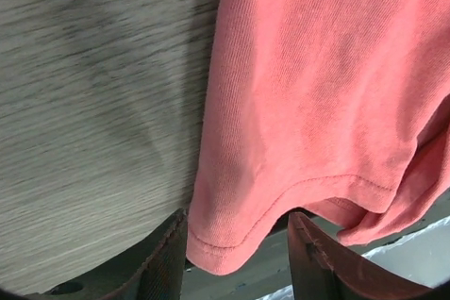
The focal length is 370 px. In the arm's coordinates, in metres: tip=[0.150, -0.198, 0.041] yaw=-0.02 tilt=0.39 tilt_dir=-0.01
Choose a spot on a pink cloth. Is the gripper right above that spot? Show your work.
Pink cloth: at (377, 63)
Going straight down, the gripper lands at: (232, 197)
Gap right in the image ≈ 0.068 m
Gap up in the image ≈ 0.039 m
Image right, in the arm's axes = (cos(yaw), sin(yaw)) = (cos(-0.02), sin(-0.02)) = (1.000, -0.020)
Image up, in the arm's axes = (-sin(yaw), cos(yaw)) = (0.020, 1.000)
Move = gap right · image right + gap up · image up = 0.068 · (1.000, -0.020) + 0.039 · (0.020, 1.000) = (0.069, 0.038) m
Target = tip + move = (0.150, -0.198) + (0.069, 0.038) = (0.219, -0.160) m
Distance to move = √(0.069² + 0.038²) = 0.079 m
Lined up (within 0.02 m)? 0.079 ≥ 0.02, so no
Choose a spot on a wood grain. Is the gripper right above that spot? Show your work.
Wood grain: at (78, 38)
Going straight down, the gripper lands at: (232, 197)
Gap right in the image ≈ -0.037 m
Gap up in the image ≈ 0.068 m
Image right, in the arm's axes = (cos(yaw), sin(yaw)) = (cos(-0.02), sin(-0.02)) = (1.000, -0.020)
Image up, in the arm's axes = (-sin(yaw), cos(yaw)) = (0.020, 1.000)
Move = gap right · image right + gap up · image up = -0.037 · (1.000, -0.020) + 0.068 · (0.020, 1.000) = (-0.036, 0.069) m
Target = tip + move = (0.150, -0.198) + (-0.036, 0.069) = (0.114, -0.129) m
Distance to move = √((-0.036)² + 0.069²) = 0.078 m
Lined up (within 0.02 m)? 0.078 ≥ 0.02, so no
